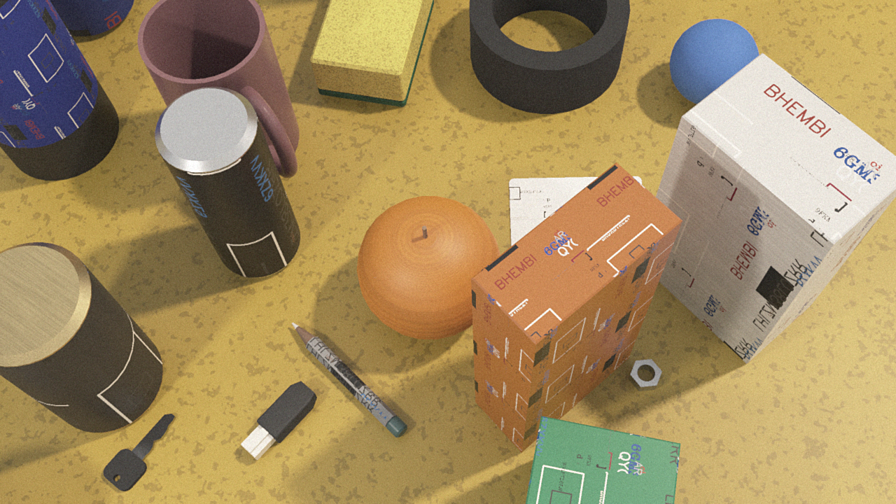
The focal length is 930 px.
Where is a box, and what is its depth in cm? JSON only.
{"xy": [766, 203], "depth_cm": 43.3}
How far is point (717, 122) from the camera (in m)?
0.442
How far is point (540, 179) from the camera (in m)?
0.611
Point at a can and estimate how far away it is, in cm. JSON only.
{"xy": [73, 341], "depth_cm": 44.8}
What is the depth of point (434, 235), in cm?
50.9
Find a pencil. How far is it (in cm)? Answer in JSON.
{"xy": [353, 383], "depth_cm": 54.5}
